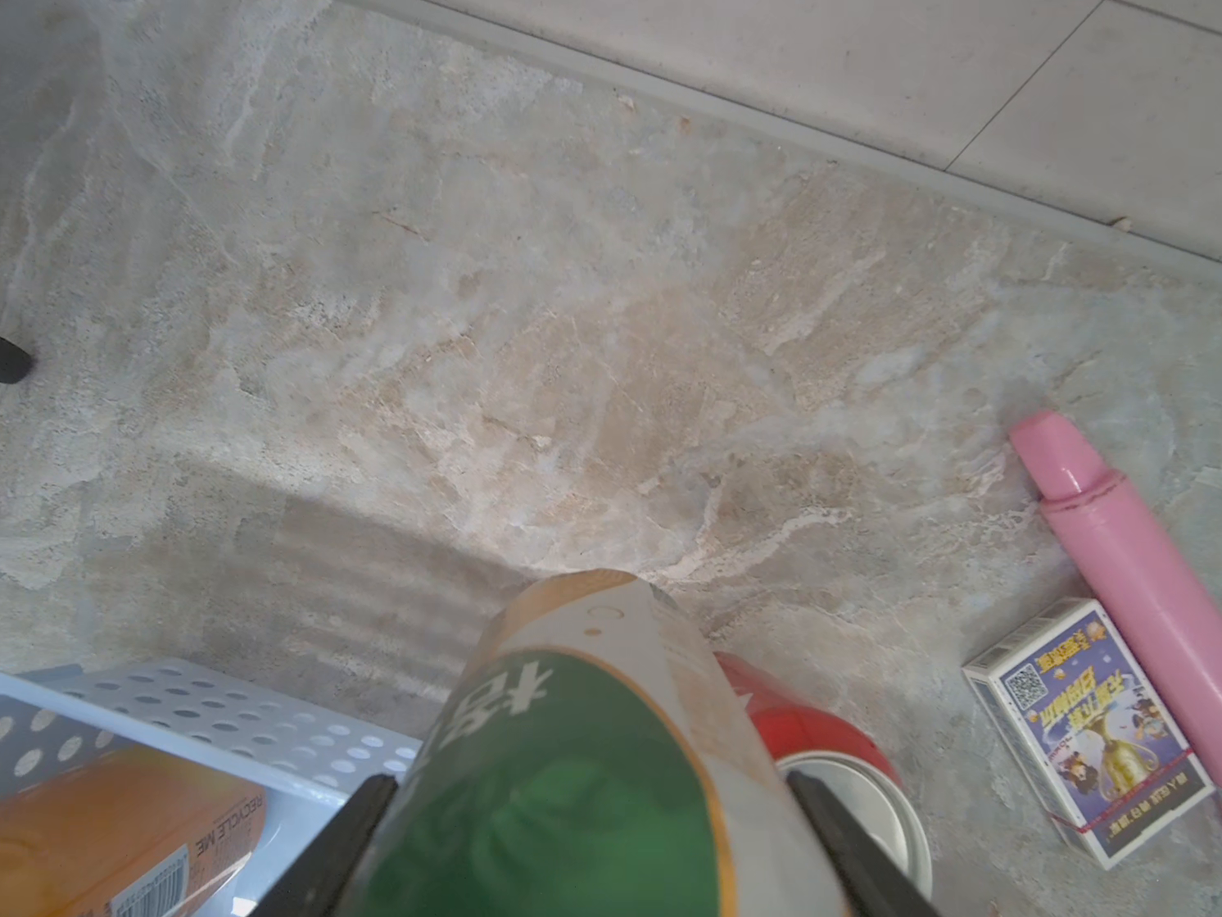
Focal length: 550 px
### In this image, is the small patterned card box narrower than 50 millimetres? (yes/no)
no

### How distant is the small patterned card box at (x=1085, y=730) from the pink cylindrical tube at (x=1187, y=646)?
approx. 52 millimetres

